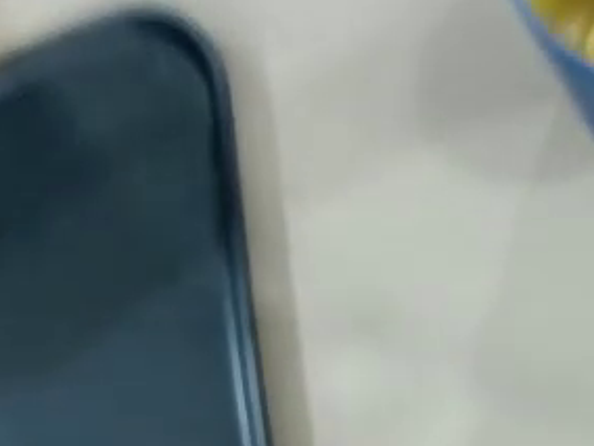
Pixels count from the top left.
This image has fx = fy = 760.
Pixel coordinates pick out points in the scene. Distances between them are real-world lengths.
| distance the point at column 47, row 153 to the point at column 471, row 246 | 8.2 in. |
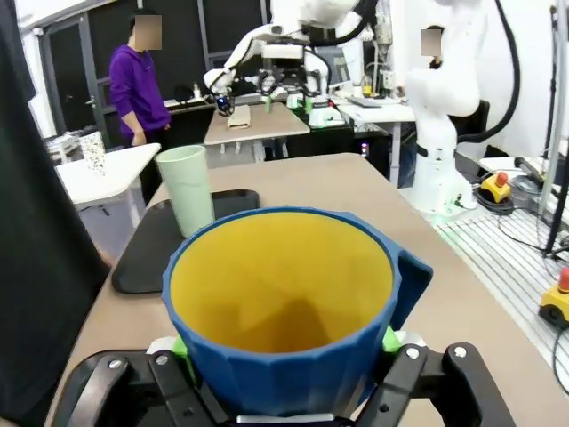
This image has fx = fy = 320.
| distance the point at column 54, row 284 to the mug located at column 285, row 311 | 15.9 in. |
